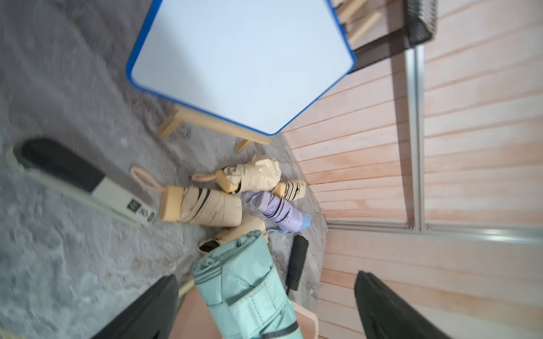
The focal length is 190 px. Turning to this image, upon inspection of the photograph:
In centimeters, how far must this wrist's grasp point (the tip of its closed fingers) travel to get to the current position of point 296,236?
57.0

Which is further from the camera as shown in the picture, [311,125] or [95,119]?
[311,125]

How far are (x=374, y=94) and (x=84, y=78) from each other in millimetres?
592

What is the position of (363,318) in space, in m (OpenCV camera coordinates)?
(0.044, 0.062, 0.087)

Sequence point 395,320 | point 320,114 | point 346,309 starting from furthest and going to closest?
point 346,309 > point 320,114 > point 395,320

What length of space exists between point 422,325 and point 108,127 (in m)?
0.350

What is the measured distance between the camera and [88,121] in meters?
0.244

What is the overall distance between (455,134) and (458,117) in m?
0.047

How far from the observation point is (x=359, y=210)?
833mm

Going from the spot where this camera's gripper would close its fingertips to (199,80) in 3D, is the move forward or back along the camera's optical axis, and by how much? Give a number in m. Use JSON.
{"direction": "forward", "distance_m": 0.147}

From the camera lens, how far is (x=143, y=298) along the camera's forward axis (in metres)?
0.076

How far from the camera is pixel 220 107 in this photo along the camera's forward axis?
29.6 cm

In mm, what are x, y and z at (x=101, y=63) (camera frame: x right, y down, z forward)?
(-226, -142, 261)

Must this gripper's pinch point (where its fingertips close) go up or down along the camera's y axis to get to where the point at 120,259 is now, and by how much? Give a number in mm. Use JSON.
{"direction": "down", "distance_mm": 60}

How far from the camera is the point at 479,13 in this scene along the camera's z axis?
357 mm

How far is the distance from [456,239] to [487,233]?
8.3 cm

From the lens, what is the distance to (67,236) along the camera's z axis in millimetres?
222

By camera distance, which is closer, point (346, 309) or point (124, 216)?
point (124, 216)

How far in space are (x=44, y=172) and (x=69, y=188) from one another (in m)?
0.024

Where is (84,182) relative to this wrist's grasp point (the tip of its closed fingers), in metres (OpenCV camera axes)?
(-0.192, -0.042, 0.105)

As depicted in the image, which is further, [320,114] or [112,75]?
[320,114]

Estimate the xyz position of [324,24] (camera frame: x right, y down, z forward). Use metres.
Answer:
(0.074, -0.178, 0.241)

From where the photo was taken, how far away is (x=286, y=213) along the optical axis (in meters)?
0.513

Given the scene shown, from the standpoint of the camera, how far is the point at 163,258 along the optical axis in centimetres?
30.4

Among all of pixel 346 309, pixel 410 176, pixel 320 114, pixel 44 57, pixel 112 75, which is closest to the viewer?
pixel 44 57

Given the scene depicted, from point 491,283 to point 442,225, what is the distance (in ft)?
0.624

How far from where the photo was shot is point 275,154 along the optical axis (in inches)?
23.47
